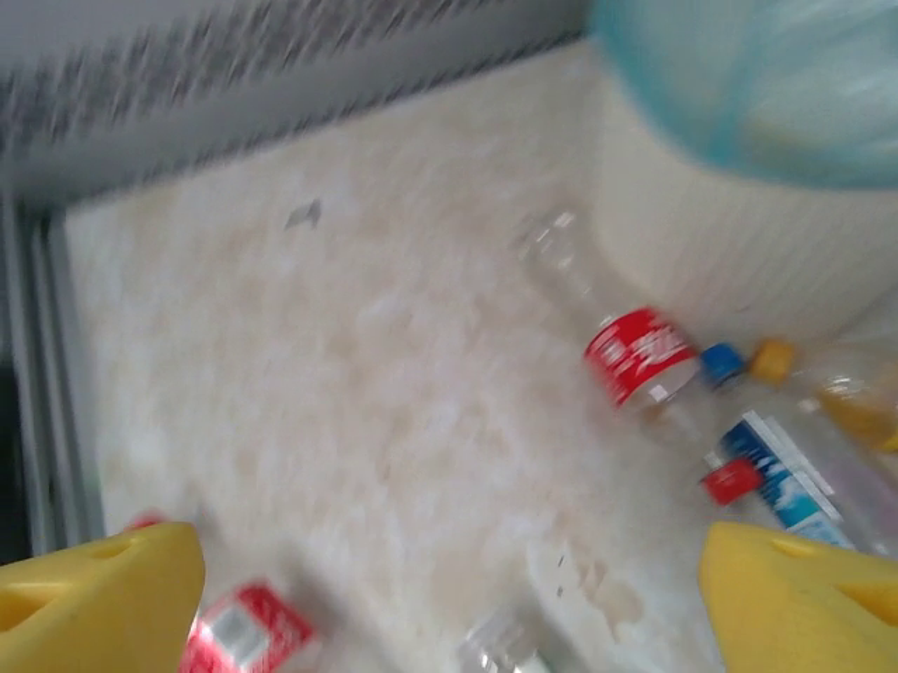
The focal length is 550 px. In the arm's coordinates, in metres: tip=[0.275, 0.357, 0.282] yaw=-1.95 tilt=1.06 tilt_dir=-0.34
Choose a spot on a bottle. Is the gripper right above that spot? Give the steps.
Bottle: at (828, 491)
Spot straight below the gripper: (477, 672)
Offset right in the picture ≈ 0.200 m
Offset up in the picture ≈ 0.082 m
Picture right, in the arm's axes = (cos(yaw), sin(yaw)) = (cos(-1.95), sin(-1.95)) = (-0.370, -0.929)
Picture up, in the arm's axes = (-sin(yaw), cos(yaw)) = (0.929, -0.370)
Move = offset right · picture right + offset up · picture up = 0.200 · (-0.370, -0.929) + 0.082 · (0.929, -0.370) = (0.002, -0.216) m
Target = tip + move = (0.275, 0.357) + (0.002, -0.216) = (0.277, 0.141) m
Length of the move = √(0.002² + (-0.216)²) = 0.216 m
Lined up (within 0.02 m)? 0.216 ≥ 0.02, so no
